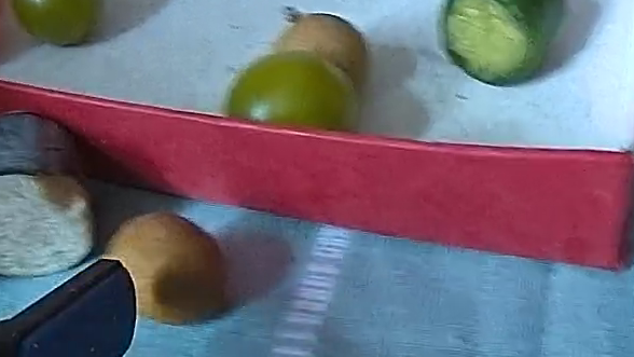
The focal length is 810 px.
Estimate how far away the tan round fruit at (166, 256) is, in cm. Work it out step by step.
Actual size ≈ 2.6 cm
Opposite edges: (143, 215), (202, 320)
Size in pixels = sqrt((202 - 143)^2 + (320 - 215)^2) = 120 px
Depth = focal length * actual size / size in pixels = 810 * 2.6 / 120 = 17.6 cm
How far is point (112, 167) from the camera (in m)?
0.205
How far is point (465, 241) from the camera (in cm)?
18.4
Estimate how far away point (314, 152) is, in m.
0.178
